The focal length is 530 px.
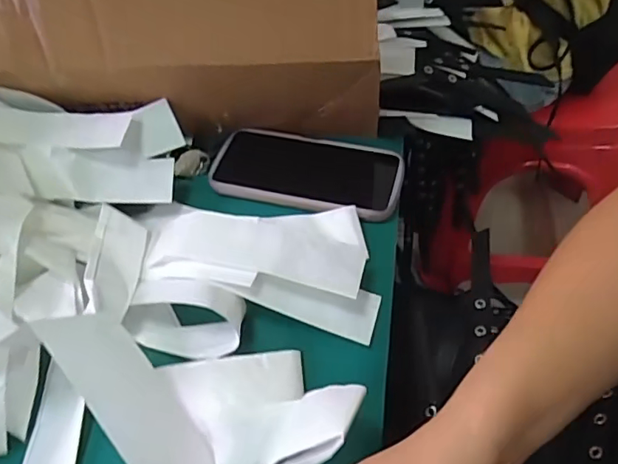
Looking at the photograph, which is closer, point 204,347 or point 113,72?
point 204,347

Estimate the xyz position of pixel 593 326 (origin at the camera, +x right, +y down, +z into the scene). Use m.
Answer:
(0.156, 0.052, 0.285)

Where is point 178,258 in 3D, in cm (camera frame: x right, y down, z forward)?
(-9.9, 2.0, 40.2)

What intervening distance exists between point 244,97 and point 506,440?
14.10 inches

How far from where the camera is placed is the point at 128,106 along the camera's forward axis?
49.4cm

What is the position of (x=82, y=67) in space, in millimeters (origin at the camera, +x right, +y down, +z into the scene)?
(-193, -140, 456)

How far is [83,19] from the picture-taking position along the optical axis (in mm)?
439

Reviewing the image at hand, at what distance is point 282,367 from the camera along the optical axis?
1.181 feet

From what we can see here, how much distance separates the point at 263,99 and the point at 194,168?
94 millimetres

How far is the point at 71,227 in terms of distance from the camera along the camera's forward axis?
45.1 cm

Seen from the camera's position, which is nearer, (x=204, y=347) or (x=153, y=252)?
(x=204, y=347)

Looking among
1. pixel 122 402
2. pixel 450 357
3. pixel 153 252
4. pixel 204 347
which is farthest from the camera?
pixel 450 357

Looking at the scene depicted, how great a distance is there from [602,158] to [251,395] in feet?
2.724

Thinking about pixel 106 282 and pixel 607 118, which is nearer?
pixel 106 282

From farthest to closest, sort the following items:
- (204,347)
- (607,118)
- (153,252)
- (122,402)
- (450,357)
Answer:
(607,118) → (450,357) → (153,252) → (204,347) → (122,402)

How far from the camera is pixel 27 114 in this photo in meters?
0.491

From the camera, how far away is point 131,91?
0.478 m

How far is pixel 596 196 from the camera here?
101.3cm

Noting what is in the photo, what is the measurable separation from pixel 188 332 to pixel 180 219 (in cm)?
9.7

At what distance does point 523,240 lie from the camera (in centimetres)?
150.7

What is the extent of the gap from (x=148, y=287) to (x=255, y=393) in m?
0.120

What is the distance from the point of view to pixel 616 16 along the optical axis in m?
0.826

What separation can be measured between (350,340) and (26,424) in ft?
0.732
